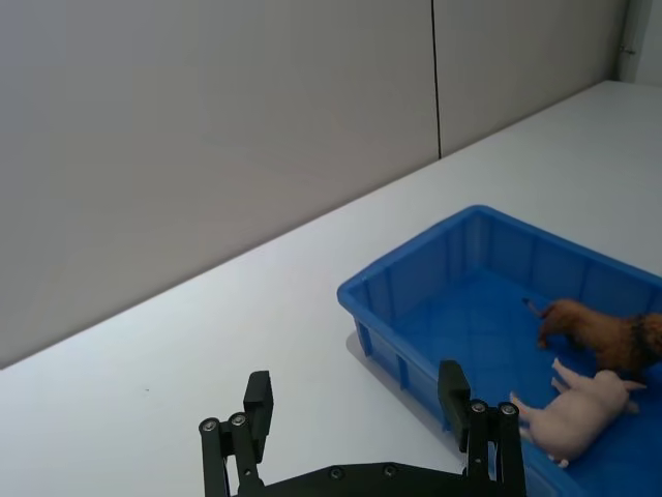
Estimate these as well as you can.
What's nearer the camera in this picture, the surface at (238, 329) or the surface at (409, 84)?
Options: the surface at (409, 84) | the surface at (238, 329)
the surface at (238, 329)

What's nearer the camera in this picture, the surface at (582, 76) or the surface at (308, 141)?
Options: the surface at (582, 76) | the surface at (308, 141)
the surface at (308, 141)

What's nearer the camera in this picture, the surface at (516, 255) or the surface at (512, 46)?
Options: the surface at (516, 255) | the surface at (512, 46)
the surface at (516, 255)

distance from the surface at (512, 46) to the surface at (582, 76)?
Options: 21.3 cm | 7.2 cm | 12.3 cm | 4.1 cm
21.3 cm

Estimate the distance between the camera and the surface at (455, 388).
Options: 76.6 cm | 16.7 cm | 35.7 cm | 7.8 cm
16.7 cm

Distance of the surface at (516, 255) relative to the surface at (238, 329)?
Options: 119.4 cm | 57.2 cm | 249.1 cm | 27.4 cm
27.4 cm

